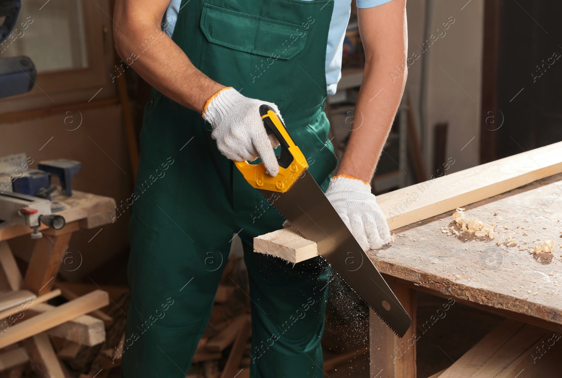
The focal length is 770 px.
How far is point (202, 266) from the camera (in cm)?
168.2
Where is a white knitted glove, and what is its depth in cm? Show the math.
Location: (241, 128)
Opposite edges: (214, 94), (277, 173)
Size in the image = √((277 - 214)² + (173 - 94)²) = 101 px
Real size ≈ 18.2 cm
Depth = focal length × real size / size in the image = 770 × 18.2 / 101 = 138.8 cm
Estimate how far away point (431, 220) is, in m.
1.55
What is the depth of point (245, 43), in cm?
157.3
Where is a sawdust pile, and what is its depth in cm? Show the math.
Location: (471, 225)
Opposite edges: (453, 219), (494, 232)
Size in the image = √((494 - 453)² + (232 - 219)²) = 43 px
Real size ≈ 8.2 cm
Depth = focal length × real size / size in the image = 770 × 8.2 / 43 = 146.8 cm
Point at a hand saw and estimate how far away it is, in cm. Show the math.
Location: (322, 222)
Opposite edges: (260, 108), (404, 332)
Size in the image = √((404 - 260)² + (332 - 108)²) = 266 px
Real size ≈ 48.2 cm
Depth = focal length × real size / size in the image = 770 × 48.2 / 266 = 139.5 cm
